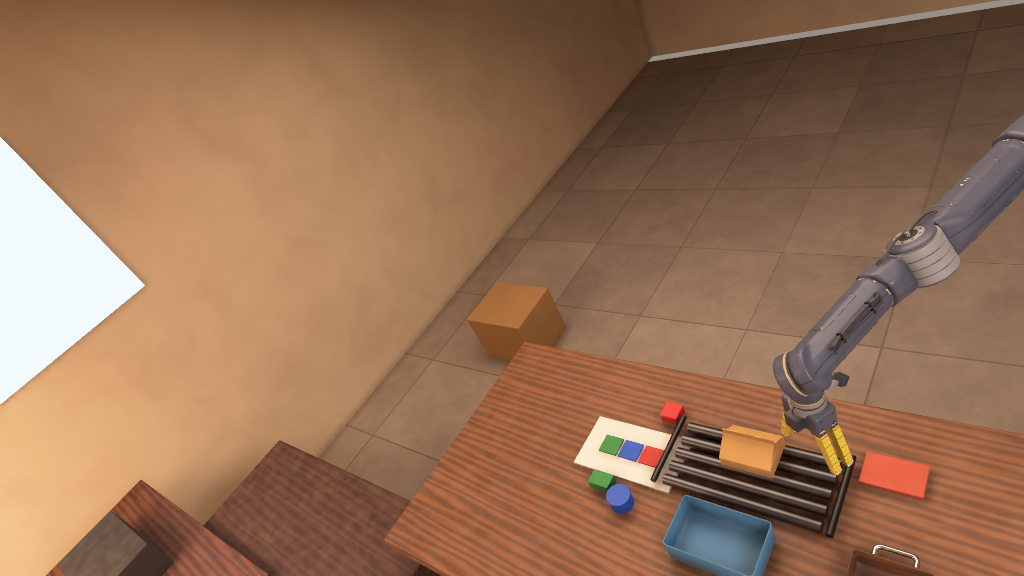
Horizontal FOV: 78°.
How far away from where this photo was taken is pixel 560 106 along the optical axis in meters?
4.82

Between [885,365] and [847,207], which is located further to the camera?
[847,207]

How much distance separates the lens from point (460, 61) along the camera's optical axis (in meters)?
4.00

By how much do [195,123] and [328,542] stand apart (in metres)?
1.92

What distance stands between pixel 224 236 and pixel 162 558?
1421 millimetres

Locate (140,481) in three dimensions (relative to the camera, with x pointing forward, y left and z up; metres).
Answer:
(2.635, 1.540, -0.802)

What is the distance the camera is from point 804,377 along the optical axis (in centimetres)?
114.3

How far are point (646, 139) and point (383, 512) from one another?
3.49 m

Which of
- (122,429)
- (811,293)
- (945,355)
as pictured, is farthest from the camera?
(811,293)

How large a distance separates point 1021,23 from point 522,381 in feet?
13.27

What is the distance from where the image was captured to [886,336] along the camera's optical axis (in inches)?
102.40

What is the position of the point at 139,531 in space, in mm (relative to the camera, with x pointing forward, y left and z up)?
(2390, 1400, -915)

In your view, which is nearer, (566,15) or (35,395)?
(35,395)

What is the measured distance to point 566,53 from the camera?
15.798 ft

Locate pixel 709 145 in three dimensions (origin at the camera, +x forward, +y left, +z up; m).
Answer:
(4.252, -1.321, 0.953)

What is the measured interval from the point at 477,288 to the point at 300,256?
3.926 ft

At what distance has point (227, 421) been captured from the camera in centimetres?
305.5

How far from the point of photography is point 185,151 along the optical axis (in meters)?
2.80

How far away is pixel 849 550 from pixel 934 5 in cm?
453.3

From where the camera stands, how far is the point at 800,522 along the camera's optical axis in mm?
1347

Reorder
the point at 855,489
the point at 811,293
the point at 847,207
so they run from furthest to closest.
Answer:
the point at 847,207
the point at 811,293
the point at 855,489

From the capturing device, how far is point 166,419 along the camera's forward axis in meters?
2.84

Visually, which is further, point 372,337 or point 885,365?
point 372,337
